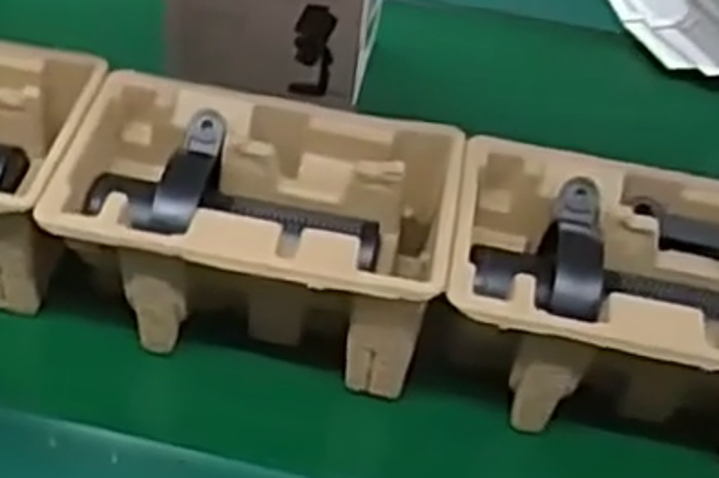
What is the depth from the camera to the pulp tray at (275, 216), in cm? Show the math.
Edges: (37, 200), (448, 273)
Physical size across the view ~ 25.3 cm
Apparent size = sqrt((448 - 37)**2 + (273 - 200)**2) = 417 px
Focal length ~ 1100 px
Depth = focal length * physical size / apparent size = 1100 * 25.3 / 417 = 66.7 cm
